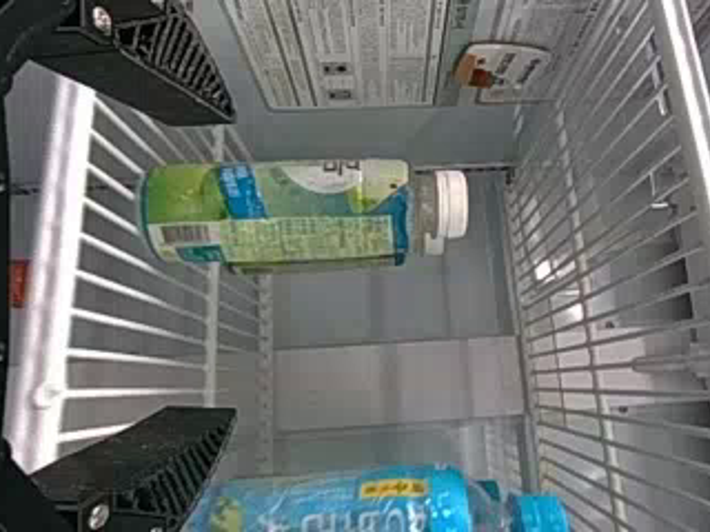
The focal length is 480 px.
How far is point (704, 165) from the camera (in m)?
0.208
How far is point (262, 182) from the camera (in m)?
0.261
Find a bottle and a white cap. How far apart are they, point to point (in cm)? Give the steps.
Bottle: at (287, 216), depth ≈ 26.4 cm
White cap: at (449, 178), depth ≈ 27.9 cm
Offset in the image plane ≈ 9.3 cm
Depth offset = 27.9 - 26.4 = 1.5 cm
Distance = √(offset in the image plane² + depth offset²) = √(9.3² + 1.5²) = 9.4 cm
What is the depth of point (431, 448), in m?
0.516
